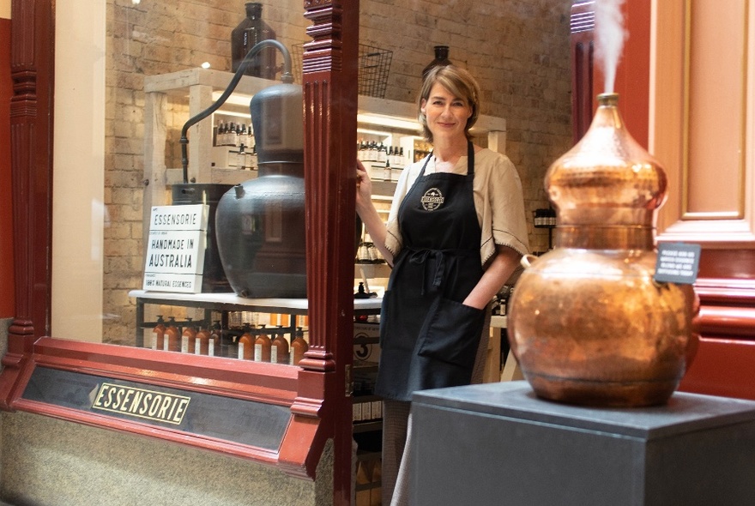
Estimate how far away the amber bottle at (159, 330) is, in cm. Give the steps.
Edge pixels: (160, 315), (157, 350)
Actual size ≈ 12.6 cm
Size in pixels = √((160 − 157)² + (350 − 315)²) = 35 px
Focal length ≈ 940 px
Distance = focal length × actual size ÷ size in pixels = 940 × 12.6 ÷ 35 = 338.4 cm
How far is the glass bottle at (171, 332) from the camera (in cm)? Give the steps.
Edge pixels: (172, 316), (173, 351)
Actual size ≈ 12.3 cm
Size in pixels = √((173 − 172)² + (351 − 316)²) = 35 px
Distance = focal length × actual size ÷ size in pixels = 940 × 12.3 ÷ 35 = 330.3 cm
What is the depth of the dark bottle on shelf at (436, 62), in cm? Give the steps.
Edge pixels: (422, 78), (451, 61)
Actual size ≈ 20.8 cm
Size in pixels = √((451 − 422)² + (78 − 61)²) = 34 px
Distance = focal length × actual size ÷ size in pixels = 940 × 20.8 ÷ 34 = 575.1 cm
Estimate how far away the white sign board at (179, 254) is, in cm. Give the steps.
Edge pixels: (183, 204), (173, 293)
Actual size ≈ 32.9 cm
Size in pixels = √((183 − 173)² + (293 − 204)²) = 90 px
Distance = focal length × actual size ÷ size in pixels = 940 × 32.9 ÷ 90 = 343.6 cm
